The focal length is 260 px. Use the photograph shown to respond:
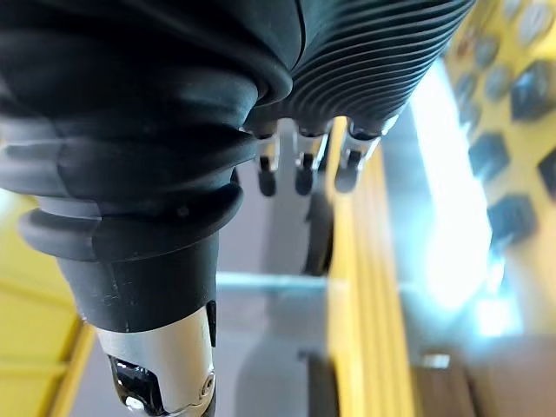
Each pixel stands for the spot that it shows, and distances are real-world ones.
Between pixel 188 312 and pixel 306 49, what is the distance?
0.267 feet

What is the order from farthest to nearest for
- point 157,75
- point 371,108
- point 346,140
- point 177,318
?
point 346,140 > point 371,108 > point 177,318 > point 157,75

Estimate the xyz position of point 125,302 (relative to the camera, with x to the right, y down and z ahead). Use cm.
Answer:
(-3.7, 2.1, 6.6)

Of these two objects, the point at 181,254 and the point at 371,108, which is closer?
the point at 181,254

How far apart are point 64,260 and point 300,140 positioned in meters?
0.131

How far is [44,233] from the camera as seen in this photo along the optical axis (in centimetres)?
5.9

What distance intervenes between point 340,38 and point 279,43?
22 mm

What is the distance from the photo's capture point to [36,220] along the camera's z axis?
6.1 cm

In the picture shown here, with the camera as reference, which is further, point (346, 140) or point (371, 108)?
point (346, 140)

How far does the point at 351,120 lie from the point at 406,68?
34mm

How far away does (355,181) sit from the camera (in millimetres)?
181

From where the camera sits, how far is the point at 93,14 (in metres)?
0.040

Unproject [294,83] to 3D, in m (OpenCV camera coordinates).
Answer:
(0.008, -0.048, 0.092)

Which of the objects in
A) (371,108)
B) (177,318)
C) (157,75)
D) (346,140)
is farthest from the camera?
(346,140)

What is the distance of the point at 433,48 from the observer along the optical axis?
76 mm

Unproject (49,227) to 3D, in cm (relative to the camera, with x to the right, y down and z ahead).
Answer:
(-5.0, 0.2, 5.9)

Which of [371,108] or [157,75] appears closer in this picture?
[157,75]

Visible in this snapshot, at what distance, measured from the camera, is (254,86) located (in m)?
0.067

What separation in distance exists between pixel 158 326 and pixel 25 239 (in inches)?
1.52

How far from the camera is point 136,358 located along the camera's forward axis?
2.90 inches

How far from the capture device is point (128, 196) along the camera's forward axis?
0.182ft

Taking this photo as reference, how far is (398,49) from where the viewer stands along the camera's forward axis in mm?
77
